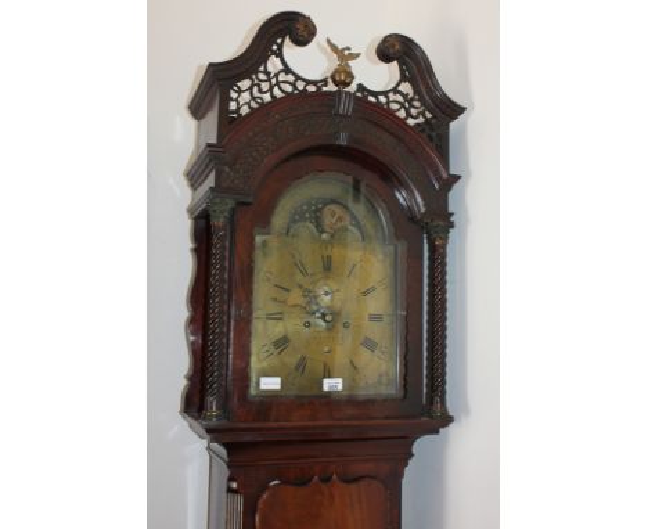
Q: What's the actual width across the twisted column at pixel (218, 308)? No need to be exact.
A: 4 cm
Q: how wide would u say the brass clock dial is
No need to be exact.
A: 30 cm
Q: How much length does the twisted column at pixel (218, 308) have? No need to be exact.
A: 45 cm
Q: How long do you think the brass clock dial is? No need to be exact.
A: 46 cm
Q: Estimate how far from the lens the twisted column at pixel (218, 308) is. No need to be exact.
A: 208 cm
Q: How far is the brass eagle finial from where the picture was taken? No need to be exact.
A: 218 cm
